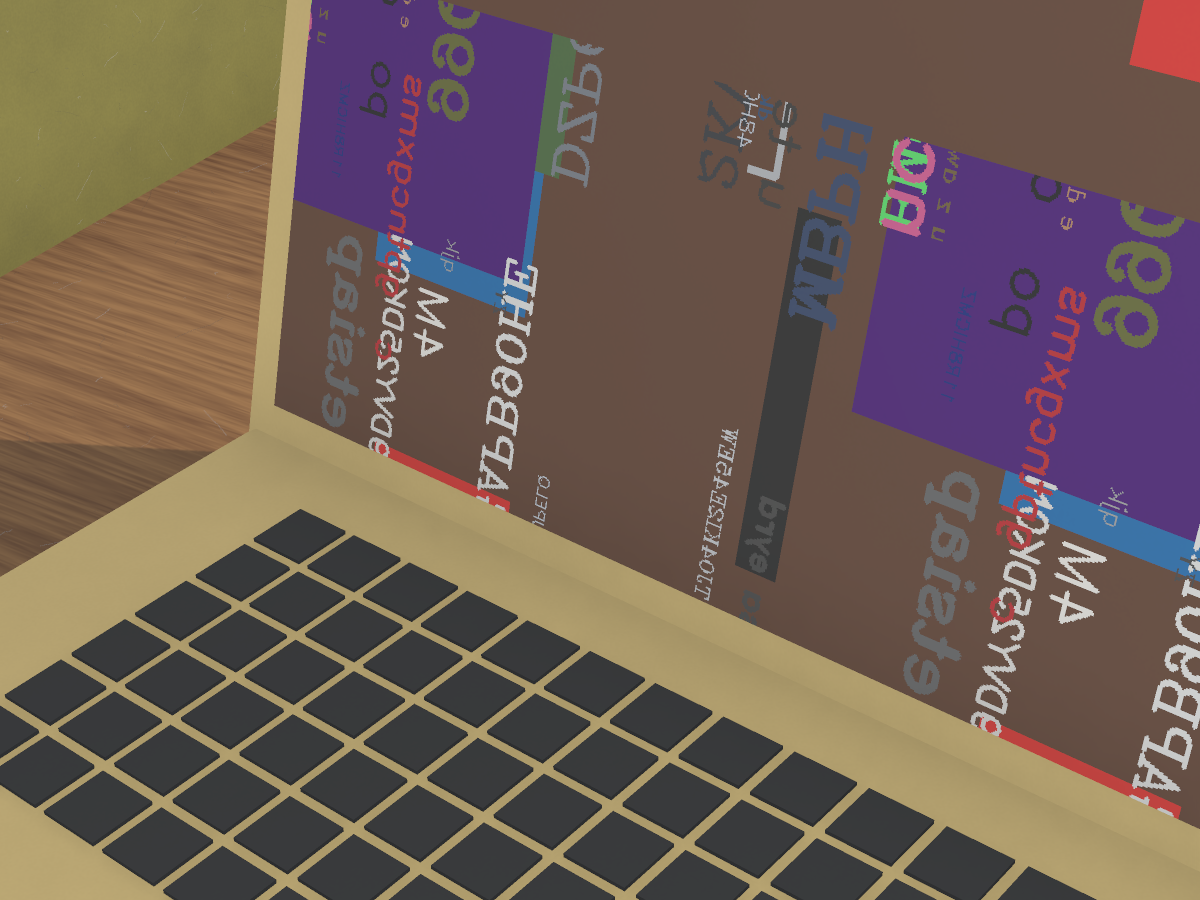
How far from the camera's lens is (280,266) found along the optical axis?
0.568 meters

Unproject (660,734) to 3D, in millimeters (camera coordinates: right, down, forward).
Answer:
(13, 62, 474)

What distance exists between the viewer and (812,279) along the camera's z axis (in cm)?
46.5

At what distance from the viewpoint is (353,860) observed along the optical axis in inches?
17.51

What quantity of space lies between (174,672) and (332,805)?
0.201 feet

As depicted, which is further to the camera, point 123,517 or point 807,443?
point 123,517

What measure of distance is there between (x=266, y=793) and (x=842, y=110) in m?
0.187

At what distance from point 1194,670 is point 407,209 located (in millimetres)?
220

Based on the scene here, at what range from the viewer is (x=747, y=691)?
487 mm

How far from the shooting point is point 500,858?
44.4 centimetres

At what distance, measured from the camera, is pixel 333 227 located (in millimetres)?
552

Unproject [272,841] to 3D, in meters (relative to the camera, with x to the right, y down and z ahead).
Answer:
(-0.067, 0.080, 0.450)

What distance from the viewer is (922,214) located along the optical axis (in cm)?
44.5

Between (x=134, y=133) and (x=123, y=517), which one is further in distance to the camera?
(x=134, y=133)

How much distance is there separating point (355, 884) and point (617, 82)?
0.183 meters

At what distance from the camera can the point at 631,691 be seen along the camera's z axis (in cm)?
48.8

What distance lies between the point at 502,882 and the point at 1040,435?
14.0 centimetres

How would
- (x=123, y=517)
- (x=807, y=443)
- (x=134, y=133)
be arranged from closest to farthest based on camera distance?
(x=807, y=443), (x=123, y=517), (x=134, y=133)

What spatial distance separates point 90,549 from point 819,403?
19.0cm

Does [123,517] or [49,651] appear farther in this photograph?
[123,517]

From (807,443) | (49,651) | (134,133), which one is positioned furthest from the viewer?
(134,133)

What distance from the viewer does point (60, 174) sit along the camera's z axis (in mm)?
699

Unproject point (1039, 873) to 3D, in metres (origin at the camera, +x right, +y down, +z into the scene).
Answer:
(0.087, 0.084, 0.435)
